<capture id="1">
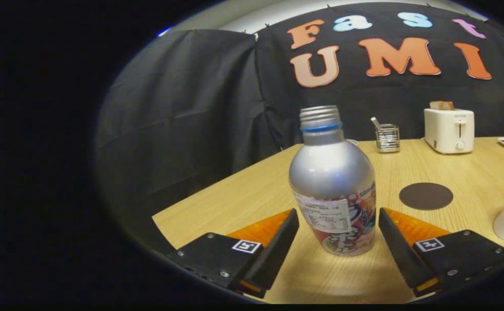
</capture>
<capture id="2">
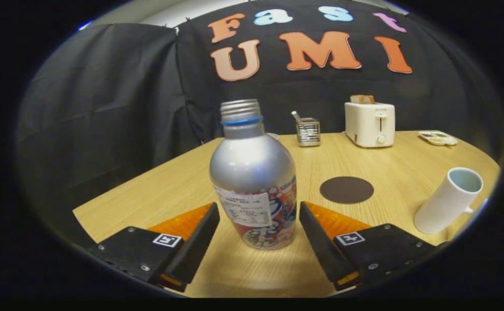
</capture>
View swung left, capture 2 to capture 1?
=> yes
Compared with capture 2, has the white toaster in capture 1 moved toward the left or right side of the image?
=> right
